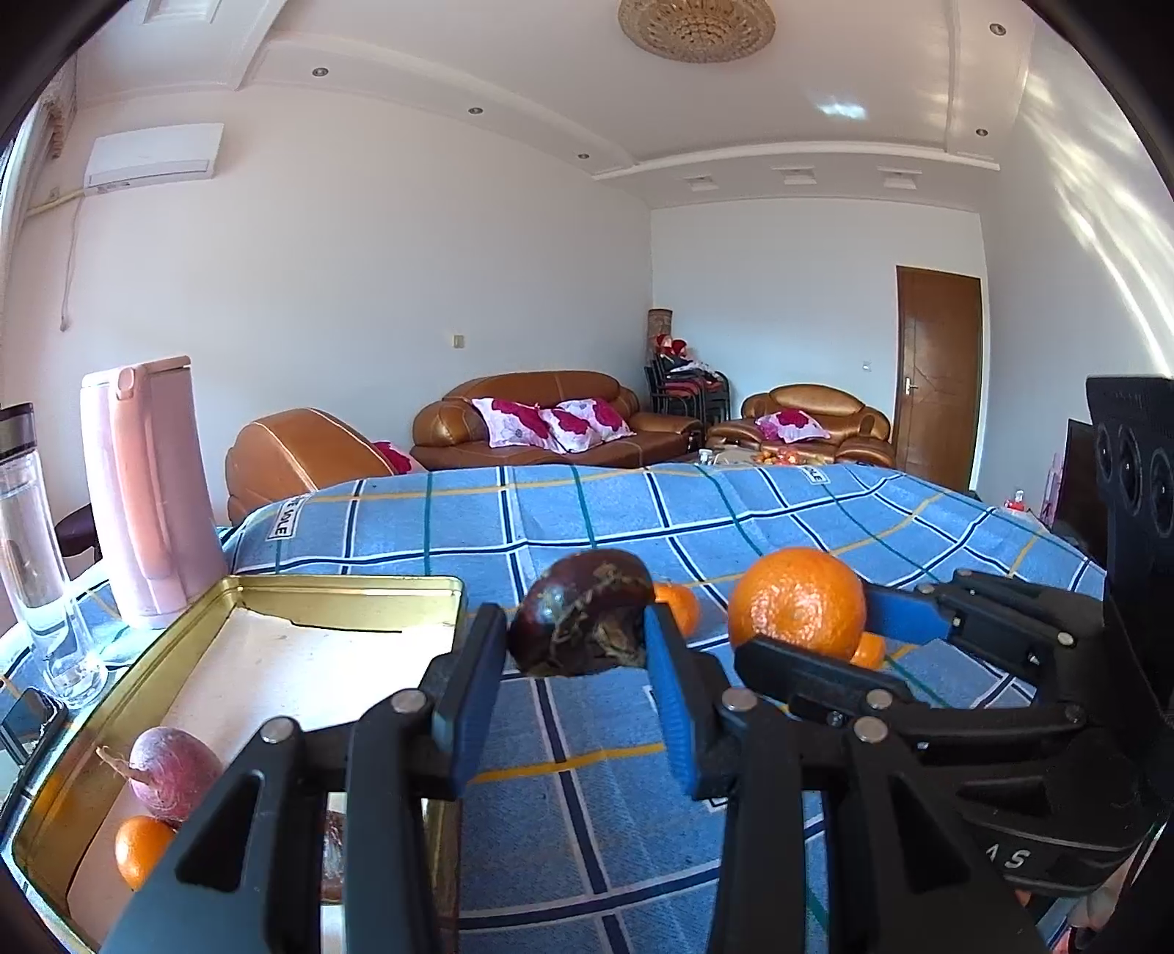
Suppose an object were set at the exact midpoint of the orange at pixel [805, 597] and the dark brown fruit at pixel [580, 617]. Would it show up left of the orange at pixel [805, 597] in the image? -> Yes
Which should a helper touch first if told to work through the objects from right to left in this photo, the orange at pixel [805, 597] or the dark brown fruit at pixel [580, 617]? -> The orange
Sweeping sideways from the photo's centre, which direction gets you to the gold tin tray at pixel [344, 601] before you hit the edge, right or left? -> Left
